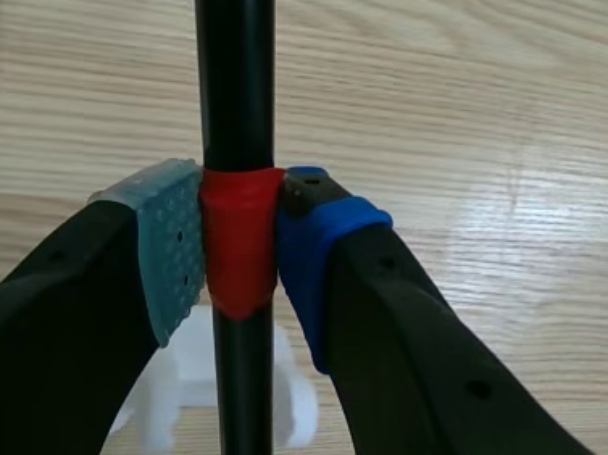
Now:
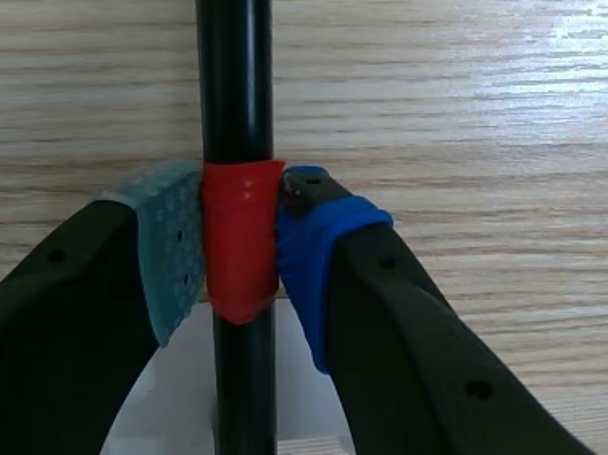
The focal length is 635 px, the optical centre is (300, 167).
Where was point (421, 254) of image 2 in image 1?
hidden
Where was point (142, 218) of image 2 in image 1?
on the gripper
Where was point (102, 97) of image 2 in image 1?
[130, 172]
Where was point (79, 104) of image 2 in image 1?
[118, 175]
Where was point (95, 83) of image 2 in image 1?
[128, 164]
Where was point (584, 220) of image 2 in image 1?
hidden
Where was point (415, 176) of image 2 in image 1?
hidden
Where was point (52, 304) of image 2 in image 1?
on the gripper
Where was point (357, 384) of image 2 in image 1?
on the gripper
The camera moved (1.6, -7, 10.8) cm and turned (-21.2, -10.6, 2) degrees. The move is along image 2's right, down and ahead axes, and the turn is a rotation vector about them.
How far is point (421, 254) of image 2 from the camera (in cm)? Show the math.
Match in image 1: hidden, so can't triangulate
Depth by eye ≈ 15.0 cm
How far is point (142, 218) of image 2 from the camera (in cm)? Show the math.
Match in image 1: it moves with the camera, so can't triangulate
Depth by eye ≈ 9.1 cm
